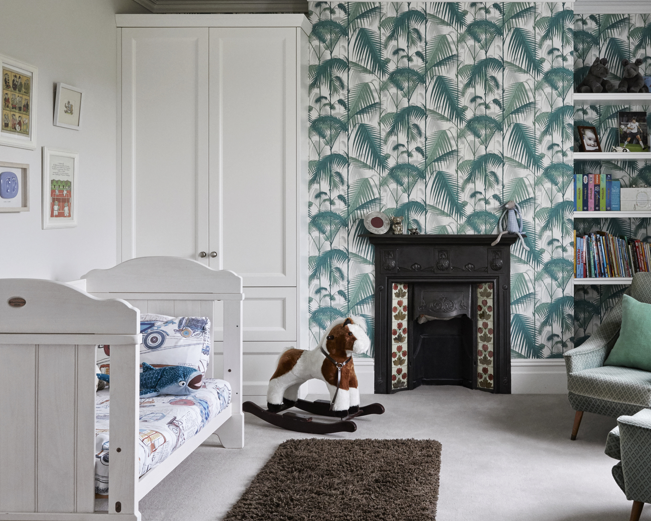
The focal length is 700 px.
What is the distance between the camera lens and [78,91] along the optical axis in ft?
12.4

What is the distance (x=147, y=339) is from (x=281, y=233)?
143 cm

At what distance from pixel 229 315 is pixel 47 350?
1232mm

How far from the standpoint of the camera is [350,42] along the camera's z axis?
4.52m

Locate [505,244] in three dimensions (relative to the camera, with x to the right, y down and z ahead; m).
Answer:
(1.18, -0.10, 4.53)

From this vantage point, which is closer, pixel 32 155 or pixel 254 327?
pixel 32 155

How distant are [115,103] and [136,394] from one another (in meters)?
2.59

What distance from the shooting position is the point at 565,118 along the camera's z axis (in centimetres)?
451

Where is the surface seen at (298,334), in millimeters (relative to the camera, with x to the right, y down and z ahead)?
(-170, 464, 4360)

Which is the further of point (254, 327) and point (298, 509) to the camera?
point (254, 327)

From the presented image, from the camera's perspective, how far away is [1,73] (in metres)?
3.08

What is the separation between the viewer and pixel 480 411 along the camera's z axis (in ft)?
13.6

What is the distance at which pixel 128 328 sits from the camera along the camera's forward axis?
2194 mm

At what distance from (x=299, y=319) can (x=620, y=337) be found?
186 cm

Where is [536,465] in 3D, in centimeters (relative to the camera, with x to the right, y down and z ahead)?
(97, 94, 321)

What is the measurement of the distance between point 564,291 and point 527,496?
2.04 meters

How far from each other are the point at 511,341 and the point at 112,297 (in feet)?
8.48

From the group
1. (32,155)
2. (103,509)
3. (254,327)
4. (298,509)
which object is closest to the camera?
(103,509)

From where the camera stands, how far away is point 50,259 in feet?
11.6

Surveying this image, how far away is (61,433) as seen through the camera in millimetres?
2216

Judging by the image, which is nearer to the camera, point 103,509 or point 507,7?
point 103,509

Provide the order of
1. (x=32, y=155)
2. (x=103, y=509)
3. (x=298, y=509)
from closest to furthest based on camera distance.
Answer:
(x=103, y=509), (x=298, y=509), (x=32, y=155)

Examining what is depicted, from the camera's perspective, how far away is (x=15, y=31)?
127 inches
